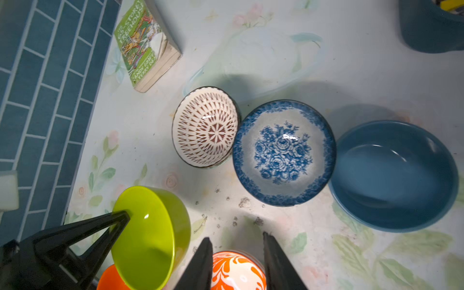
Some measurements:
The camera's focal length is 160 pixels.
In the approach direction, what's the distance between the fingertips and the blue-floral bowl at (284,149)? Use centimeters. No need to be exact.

15 centimeters.

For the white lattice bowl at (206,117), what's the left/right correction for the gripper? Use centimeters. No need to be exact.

Left by 5 centimeters.

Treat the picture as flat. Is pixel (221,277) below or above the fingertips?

Below.

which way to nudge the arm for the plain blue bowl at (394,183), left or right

Right.

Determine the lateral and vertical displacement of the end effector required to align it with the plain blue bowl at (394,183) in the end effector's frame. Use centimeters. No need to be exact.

Right by 20 centimeters / down by 4 centimeters.

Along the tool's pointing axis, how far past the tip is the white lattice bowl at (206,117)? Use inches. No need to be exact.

9 inches.

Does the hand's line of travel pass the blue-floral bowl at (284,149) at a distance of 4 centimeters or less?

No.

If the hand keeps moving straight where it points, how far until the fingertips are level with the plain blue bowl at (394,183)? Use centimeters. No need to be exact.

10 centimeters.

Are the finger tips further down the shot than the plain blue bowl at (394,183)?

Yes.

